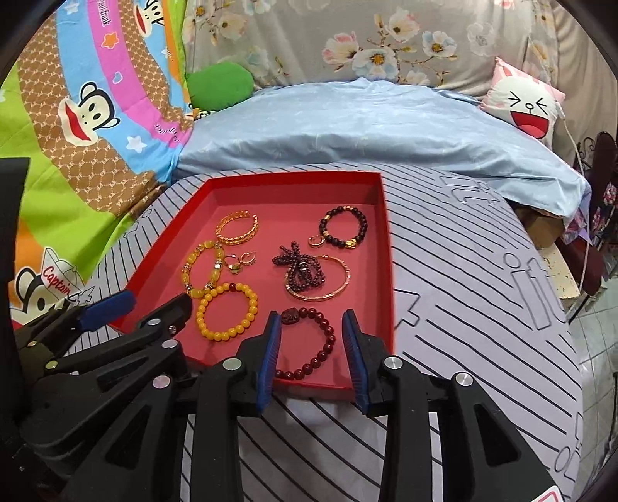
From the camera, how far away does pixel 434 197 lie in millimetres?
305

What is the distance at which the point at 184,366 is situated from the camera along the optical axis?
84 mm

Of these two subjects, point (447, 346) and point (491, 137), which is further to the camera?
point (491, 137)

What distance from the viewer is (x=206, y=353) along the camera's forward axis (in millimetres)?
186

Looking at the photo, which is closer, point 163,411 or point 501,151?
point 163,411

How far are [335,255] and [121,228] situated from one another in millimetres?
433

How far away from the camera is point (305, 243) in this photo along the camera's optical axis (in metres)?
0.266

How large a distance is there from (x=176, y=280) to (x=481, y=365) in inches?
12.60

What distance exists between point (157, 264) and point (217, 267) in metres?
0.072

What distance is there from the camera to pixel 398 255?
0.784ft

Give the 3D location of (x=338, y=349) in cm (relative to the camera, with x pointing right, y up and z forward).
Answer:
(2.2, -7.1, 17.9)

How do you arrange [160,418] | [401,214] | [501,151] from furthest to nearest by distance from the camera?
[501,151] → [401,214] → [160,418]

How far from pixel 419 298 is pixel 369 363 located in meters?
0.144

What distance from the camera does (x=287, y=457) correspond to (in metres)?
0.125

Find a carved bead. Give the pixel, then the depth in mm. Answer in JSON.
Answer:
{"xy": [290, 316], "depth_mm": 198}

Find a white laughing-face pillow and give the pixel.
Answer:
[525,104]

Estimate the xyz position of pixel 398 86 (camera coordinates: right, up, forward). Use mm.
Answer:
(407, 799, 834)

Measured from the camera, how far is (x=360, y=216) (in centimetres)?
28.0

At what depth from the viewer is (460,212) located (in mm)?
278
